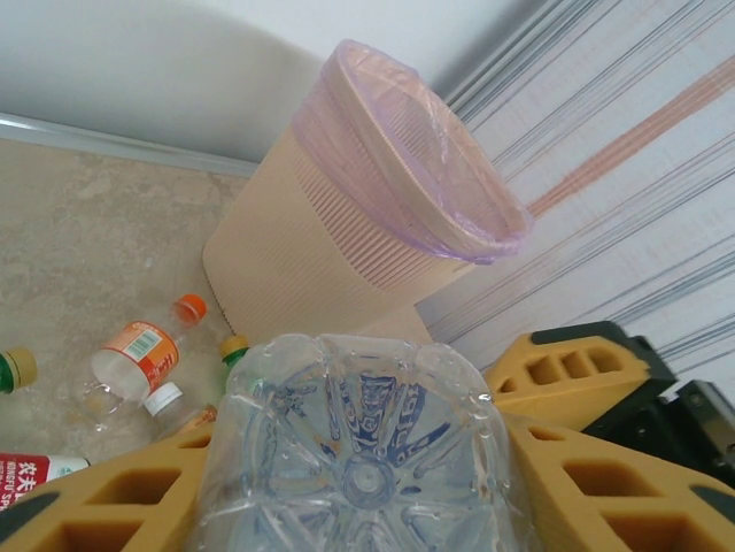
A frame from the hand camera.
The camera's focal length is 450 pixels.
In this photo, of pixel [270, 54] and the bin located at [345, 229], the one closer to the camera is the bin located at [345, 229].
Seen from the camera, pixel [41, 243] lies at a depth of seventeen inches.
Pixel [426, 107] has a depth from the camera of twenty-two inches.
The range offset of pixel [636, 128] beyond pixel [391, 99] is six inches.
From the viewpoint of this photo, pixel [565, 198] is thirty inches away.
Seen from the camera, pixel [171, 208] lies at a depth of twenty-three inches.
